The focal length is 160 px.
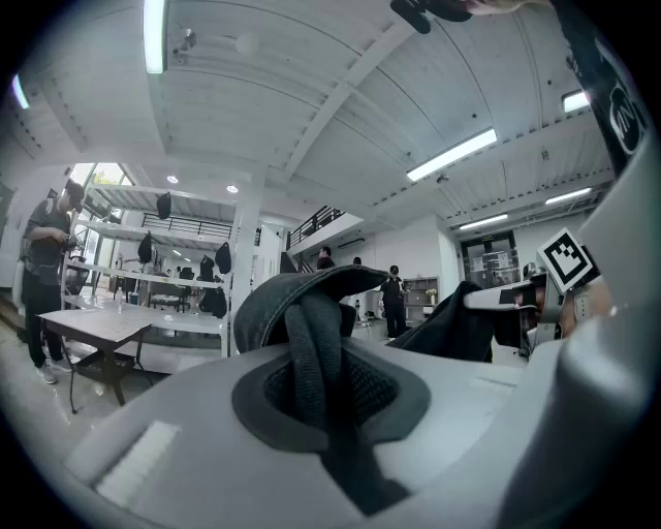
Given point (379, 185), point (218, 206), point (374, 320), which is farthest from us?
point (374, 320)

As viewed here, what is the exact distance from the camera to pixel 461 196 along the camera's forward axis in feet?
8.245

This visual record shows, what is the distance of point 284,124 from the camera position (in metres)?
1.462

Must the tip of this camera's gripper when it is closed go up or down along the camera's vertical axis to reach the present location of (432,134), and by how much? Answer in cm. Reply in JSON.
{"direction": "up", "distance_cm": 163.9}

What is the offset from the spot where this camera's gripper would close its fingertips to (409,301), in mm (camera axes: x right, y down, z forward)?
(2108, 960, 3521)

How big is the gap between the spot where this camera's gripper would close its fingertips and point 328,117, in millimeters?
1940

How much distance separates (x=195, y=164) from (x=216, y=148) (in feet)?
1.241

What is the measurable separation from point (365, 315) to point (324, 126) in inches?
153.08

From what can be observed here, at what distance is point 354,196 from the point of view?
3011 millimetres

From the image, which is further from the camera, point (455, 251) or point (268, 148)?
point (455, 251)

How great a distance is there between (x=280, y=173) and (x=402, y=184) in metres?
2.125

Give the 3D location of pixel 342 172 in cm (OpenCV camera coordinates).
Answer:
(25.7, -146.7, 232.7)

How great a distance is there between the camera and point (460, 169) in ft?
6.039

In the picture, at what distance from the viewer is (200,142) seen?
4.823ft

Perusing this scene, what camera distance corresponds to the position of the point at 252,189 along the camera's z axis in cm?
197.1

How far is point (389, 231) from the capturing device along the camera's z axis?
433.0 centimetres

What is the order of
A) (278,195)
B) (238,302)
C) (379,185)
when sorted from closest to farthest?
(238,302)
(379,185)
(278,195)

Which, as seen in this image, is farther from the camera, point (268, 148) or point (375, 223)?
point (375, 223)

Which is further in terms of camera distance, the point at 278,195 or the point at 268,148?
the point at 278,195

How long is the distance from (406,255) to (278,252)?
339.0 cm

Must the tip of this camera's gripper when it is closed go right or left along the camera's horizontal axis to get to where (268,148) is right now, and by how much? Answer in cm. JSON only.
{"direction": "left", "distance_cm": 82.7}

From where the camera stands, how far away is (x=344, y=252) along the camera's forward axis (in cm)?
575.1

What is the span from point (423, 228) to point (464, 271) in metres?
2.878

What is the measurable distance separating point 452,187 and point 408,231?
1668 millimetres

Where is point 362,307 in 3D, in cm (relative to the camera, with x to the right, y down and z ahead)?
(90.5, 117.6, 383.9)

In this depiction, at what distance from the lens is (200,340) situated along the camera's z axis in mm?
1582

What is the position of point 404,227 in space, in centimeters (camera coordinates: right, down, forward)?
(213.3, -93.1, 395.6)
